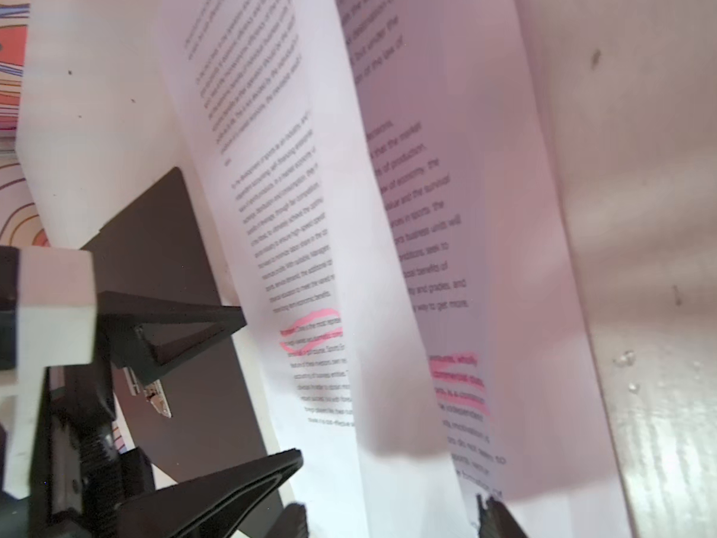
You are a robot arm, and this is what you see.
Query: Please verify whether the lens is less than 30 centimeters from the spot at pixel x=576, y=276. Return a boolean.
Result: True
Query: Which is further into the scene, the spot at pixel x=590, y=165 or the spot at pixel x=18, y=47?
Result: The spot at pixel x=18, y=47 lies farther out.
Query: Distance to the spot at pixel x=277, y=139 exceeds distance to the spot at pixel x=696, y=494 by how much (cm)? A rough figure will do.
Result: Just about 10 centimeters.
